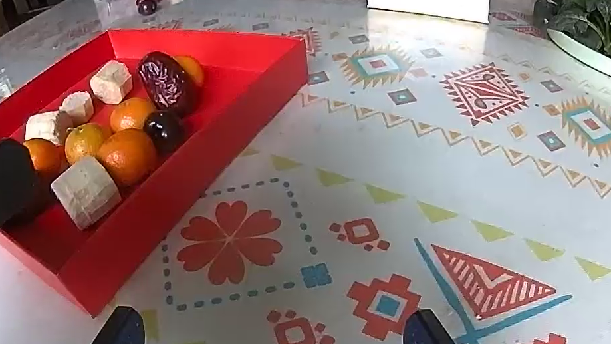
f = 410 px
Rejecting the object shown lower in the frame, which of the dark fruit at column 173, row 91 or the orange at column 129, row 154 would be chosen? The dark fruit.
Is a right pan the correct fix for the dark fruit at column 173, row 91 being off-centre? No.
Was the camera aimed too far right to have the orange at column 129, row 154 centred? Yes.
